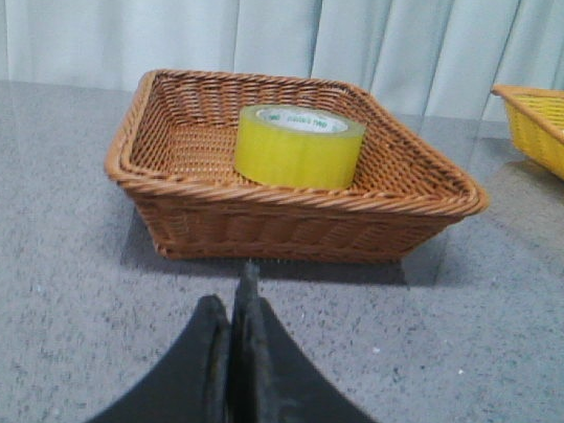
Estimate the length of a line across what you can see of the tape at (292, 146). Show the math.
True span ≈ 10.5 cm
Opposite edges: (236, 139), (359, 155)
Apparent span = √((359 - 236)² + (155 - 139)²) = 124 px
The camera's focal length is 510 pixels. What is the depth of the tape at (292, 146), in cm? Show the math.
Distance = focal length × true span / apparent span = 510 × 10.5 / 124 = 43.2 cm
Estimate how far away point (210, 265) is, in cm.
33.8
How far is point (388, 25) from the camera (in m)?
0.737
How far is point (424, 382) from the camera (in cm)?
26.0
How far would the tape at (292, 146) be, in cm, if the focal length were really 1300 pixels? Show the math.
Distance = focal length × true span / apparent span = 1300 × 10.5 / 124 = 110.1 cm
